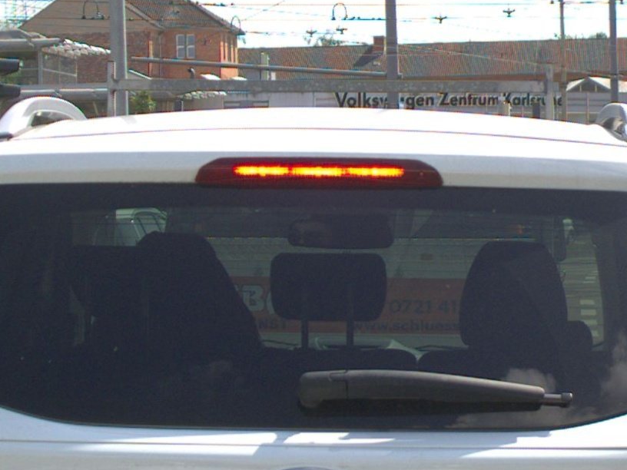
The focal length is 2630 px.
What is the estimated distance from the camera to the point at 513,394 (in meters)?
3.58

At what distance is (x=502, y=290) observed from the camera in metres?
3.63

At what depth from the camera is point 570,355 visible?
377 cm

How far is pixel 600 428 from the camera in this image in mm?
3613

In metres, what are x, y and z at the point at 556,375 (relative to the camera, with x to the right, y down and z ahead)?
(0.35, 0.20, 3.79)

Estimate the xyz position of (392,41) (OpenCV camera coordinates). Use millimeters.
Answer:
(2174, -5304, 72452)

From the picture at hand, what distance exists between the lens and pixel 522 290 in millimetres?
3642

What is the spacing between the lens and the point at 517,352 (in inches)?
143

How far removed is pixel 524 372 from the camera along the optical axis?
3.59 meters

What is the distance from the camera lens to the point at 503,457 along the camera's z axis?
11.9ft

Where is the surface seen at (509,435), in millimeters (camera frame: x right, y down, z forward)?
(264, 267, 3532)

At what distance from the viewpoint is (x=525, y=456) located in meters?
3.60
